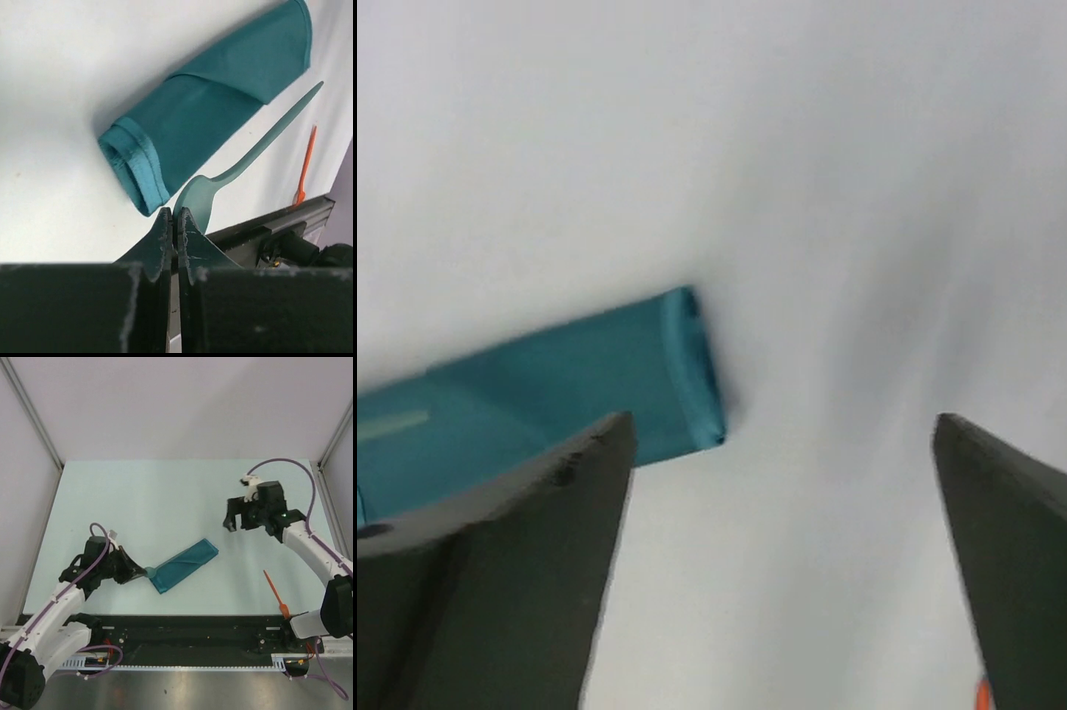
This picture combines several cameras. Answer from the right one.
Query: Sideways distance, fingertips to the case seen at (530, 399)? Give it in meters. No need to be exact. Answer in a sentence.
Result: The horizontal offset in the image from the tool tip to the case seen at (530, 399) is 0.14 m left.
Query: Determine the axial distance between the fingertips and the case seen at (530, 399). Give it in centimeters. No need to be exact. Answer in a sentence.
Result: Along the gripper's pointing direction, the case seen at (530, 399) lies ahead of the fingertips by 10 cm.
